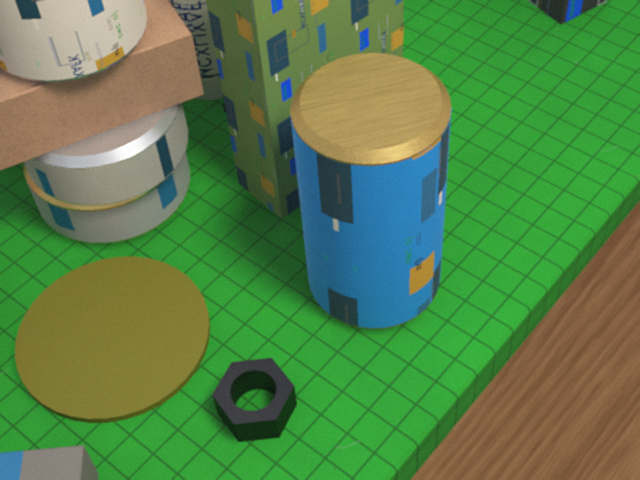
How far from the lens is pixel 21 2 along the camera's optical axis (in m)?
0.391

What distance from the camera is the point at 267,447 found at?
430 millimetres

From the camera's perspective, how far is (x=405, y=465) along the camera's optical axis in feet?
1.402

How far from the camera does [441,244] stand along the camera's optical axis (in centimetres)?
44.9

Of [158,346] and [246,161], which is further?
[246,161]

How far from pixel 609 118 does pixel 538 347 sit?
77.7cm

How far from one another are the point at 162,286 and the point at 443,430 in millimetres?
157

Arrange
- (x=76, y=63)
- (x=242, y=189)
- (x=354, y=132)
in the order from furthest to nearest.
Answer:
1. (x=242, y=189)
2. (x=76, y=63)
3. (x=354, y=132)

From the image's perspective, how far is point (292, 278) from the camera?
1.605 ft

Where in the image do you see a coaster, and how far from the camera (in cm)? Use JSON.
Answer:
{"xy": [112, 339], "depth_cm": 46.7}

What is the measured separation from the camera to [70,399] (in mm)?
447

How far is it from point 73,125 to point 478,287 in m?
0.212

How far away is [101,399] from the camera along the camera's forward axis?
446mm

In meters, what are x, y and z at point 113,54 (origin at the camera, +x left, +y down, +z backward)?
(0.092, -0.082, -0.426)

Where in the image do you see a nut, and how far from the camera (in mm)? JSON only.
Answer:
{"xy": [246, 382], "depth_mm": 442}

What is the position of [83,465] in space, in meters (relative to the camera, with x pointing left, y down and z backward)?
(0.099, 0.094, -0.401)

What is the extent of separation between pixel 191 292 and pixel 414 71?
0.537 ft

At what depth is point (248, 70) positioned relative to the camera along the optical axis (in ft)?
1.460

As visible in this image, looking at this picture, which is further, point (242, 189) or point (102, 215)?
point (242, 189)
